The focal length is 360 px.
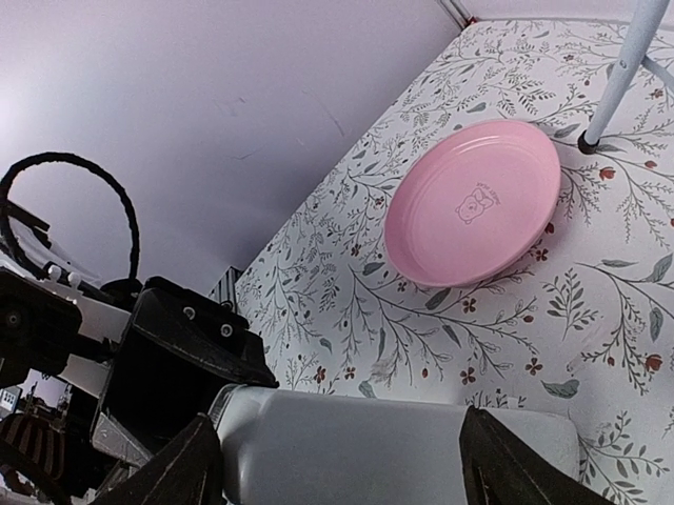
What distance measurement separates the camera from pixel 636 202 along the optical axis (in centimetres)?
21.3

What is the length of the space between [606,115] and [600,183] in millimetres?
75

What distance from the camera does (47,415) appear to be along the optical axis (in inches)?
87.08

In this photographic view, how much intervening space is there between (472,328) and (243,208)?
54.3cm

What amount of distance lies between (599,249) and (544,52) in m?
0.309

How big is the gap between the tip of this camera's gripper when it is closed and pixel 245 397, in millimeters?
33

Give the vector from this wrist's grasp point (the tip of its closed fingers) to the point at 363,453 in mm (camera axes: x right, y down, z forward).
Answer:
(6, 9, 4)

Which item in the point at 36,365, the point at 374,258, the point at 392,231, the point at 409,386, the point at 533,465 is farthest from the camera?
the point at 374,258

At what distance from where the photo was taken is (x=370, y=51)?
620 mm

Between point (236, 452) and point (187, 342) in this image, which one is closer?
point (236, 452)

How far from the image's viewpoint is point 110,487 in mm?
646

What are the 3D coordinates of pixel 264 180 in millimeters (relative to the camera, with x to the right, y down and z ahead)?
(-145, -139, 690)

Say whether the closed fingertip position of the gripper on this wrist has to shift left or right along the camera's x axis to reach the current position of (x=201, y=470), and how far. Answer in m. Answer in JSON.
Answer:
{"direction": "left", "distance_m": 0.038}

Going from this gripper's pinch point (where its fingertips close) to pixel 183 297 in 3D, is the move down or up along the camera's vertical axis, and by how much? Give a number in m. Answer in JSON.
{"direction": "up", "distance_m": 0.028}

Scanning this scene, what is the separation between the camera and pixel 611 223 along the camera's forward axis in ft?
0.737

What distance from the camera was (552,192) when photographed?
259 mm

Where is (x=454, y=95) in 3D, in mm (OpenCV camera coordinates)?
(169, -227, 474)

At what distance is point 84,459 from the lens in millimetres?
2147

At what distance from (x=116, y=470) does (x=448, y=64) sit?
1.158m

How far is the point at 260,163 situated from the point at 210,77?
19.4 cm

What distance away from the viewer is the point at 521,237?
279mm

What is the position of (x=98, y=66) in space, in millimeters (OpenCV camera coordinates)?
(-423, -325, 478)

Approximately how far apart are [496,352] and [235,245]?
23.65 inches

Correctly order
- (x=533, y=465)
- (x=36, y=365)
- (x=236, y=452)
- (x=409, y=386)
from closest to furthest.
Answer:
(x=533, y=465), (x=236, y=452), (x=36, y=365), (x=409, y=386)

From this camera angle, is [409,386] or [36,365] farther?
[409,386]

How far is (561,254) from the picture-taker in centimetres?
24.9
